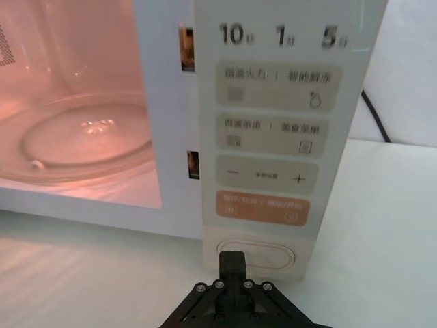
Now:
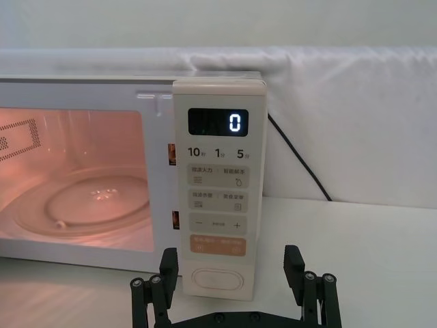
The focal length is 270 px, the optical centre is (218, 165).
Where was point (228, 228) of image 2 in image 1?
[282, 183]
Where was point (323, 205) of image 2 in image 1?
[381, 148]
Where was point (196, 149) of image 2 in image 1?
[236, 29]
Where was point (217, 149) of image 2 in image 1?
[281, 28]
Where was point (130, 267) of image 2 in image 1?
[130, 226]
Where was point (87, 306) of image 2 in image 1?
[73, 276]
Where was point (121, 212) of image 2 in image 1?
[119, 151]
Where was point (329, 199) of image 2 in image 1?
[387, 140]
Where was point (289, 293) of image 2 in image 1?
[350, 268]
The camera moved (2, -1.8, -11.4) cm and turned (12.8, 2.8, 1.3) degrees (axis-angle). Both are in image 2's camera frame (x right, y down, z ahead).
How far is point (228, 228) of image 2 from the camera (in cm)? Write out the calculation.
In image 1: (282, 183)
Lens distortion: small
Corrected for the turn = (282, 183) rotated by (-12.8, -2.8, -1.3) degrees = (272, 244)
Shift in x = 272 - 228 = 44 px
Pixels from centre = 272 - 218 = 54 px
Depth = (focal length * move right - pixels from centre * move ahead) / shift = (270 * 2 - 54 * (-11.4)) / 44 = (540 - (-615.6)) / 44 = 1155.6 / 44 = 26.3 cm
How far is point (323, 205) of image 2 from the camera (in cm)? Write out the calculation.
In image 1: (381, 148)
Lens distortion: small
Corrected for the turn = (381, 148) rotated by (-12.8, -2.8, -1.3) degrees = (365, 205)
Shift in x = 365 - 323 = 42 px
Pixels from centre = 365 - 218 = 147 px
Depth = (focal length * move right - pixels from centre * move ahead) / shift = (270 * 2 - 147 * (-11.4)) / 42 = (540 - (-1675.8)) / 42 = 2215.8 / 42 = 52.8 cm
